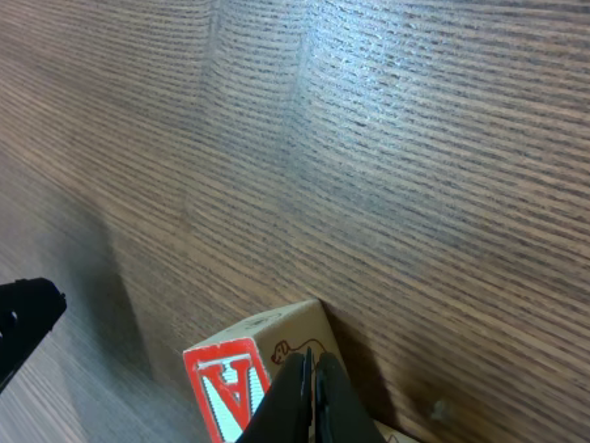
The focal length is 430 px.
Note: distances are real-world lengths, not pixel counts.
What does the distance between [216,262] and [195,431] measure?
0.243 feet

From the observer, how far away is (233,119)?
133mm

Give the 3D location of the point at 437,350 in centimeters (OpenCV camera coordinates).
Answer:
(3.6, 3.2, 10.5)

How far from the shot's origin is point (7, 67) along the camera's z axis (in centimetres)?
21.7

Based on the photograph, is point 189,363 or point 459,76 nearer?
point 459,76

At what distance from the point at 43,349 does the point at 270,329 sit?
0.196 m

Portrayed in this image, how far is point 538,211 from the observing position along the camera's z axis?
87 millimetres

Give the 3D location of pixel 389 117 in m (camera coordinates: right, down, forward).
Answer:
(0.023, -0.025, 0.103)

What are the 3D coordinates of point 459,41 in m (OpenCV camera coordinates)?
(0.036, -0.039, 0.090)

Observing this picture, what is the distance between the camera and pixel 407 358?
0.110 metres

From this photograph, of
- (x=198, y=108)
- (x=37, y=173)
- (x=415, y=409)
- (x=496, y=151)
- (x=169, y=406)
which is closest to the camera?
(x=496, y=151)

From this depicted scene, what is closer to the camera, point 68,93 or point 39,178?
point 68,93

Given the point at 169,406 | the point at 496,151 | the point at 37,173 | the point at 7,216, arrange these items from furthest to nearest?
the point at 7,216
the point at 37,173
the point at 169,406
the point at 496,151

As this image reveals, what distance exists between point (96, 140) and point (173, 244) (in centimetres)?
6.0

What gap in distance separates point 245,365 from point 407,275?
0.046 m

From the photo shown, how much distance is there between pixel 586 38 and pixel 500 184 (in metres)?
0.031

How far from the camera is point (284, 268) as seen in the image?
0.130m

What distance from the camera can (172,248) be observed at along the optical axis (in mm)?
161

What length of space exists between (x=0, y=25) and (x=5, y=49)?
1.2 centimetres

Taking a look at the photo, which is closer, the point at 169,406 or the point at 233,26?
the point at 233,26

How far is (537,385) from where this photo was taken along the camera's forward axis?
3.64 inches

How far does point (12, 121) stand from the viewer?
222 millimetres

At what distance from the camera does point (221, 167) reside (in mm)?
139
